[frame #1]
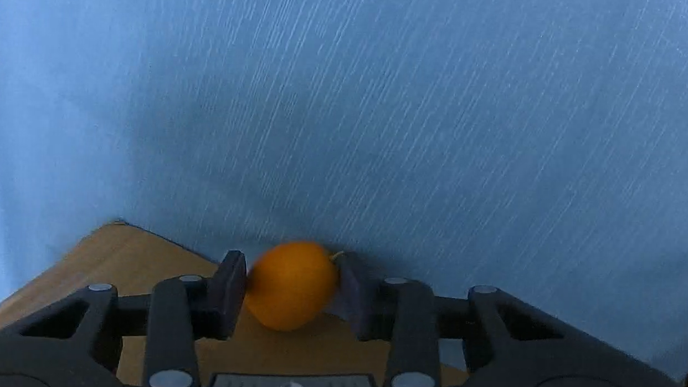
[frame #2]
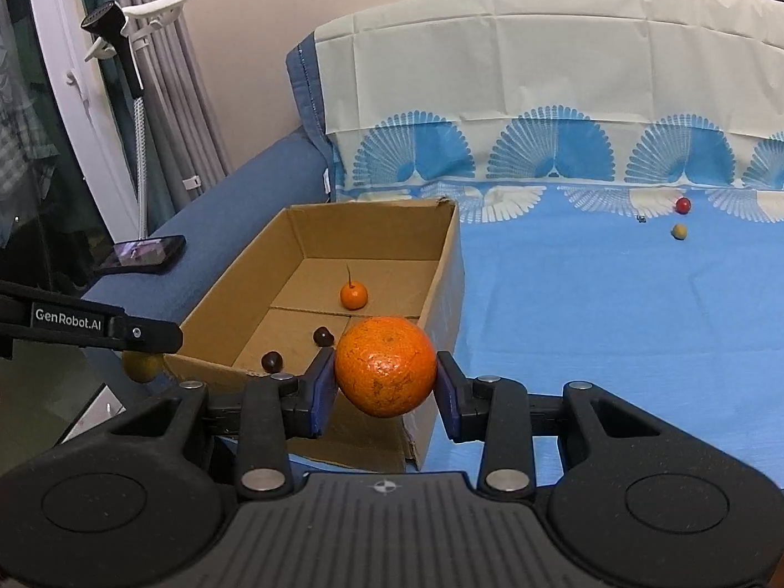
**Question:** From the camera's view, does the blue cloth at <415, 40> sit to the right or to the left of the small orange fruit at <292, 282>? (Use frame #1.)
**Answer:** right

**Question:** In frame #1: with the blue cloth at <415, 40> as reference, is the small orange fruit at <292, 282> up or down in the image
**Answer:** down

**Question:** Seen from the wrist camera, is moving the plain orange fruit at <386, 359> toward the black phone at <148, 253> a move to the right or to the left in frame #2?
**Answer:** left

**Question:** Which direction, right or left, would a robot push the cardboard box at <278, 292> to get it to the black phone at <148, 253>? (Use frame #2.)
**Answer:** left

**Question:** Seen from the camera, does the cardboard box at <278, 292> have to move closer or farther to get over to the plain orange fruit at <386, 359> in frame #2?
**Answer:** closer

